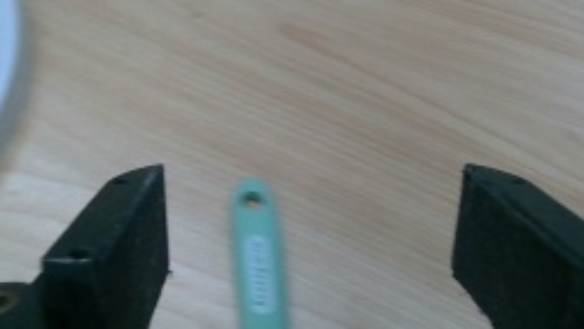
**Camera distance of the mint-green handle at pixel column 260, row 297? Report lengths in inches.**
The image puts the mint-green handle at pixel column 260, row 297 at a depth of 6.0 inches.

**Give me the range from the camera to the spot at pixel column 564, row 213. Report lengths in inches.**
The z-distance from the camera to the spot at pixel column 564, row 213 is 3.2 inches.

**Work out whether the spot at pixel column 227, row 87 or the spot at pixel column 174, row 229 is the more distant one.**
Of the two, the spot at pixel column 227, row 87 and the spot at pixel column 174, row 229, the farther is the spot at pixel column 227, row 87.

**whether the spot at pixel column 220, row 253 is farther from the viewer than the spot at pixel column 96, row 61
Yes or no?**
no

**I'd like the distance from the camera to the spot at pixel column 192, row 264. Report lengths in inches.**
The depth at the spot at pixel column 192, row 264 is 6.3 inches.

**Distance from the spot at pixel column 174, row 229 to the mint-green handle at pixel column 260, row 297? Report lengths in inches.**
As the crow flies, the mint-green handle at pixel column 260, row 297 to the spot at pixel column 174, row 229 is 1.4 inches.

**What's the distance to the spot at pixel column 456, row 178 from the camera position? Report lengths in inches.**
The range from the camera to the spot at pixel column 456, row 178 is 7.1 inches.

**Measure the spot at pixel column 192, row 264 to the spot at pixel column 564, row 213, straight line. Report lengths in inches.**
A straight line from the spot at pixel column 192, row 264 to the spot at pixel column 564, row 213 would be 4.4 inches long.

